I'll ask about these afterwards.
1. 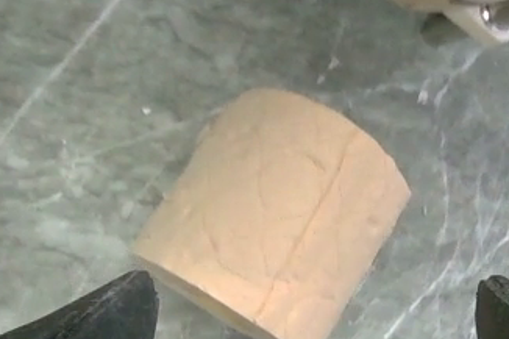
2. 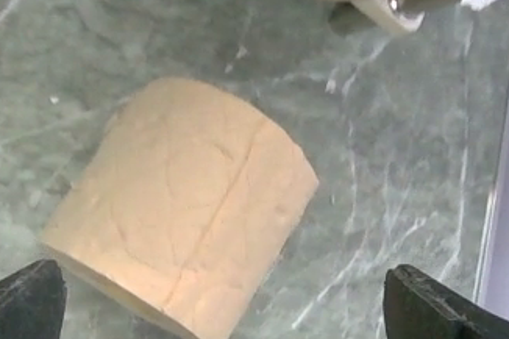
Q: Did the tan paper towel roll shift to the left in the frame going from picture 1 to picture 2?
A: yes
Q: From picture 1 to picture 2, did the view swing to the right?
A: yes
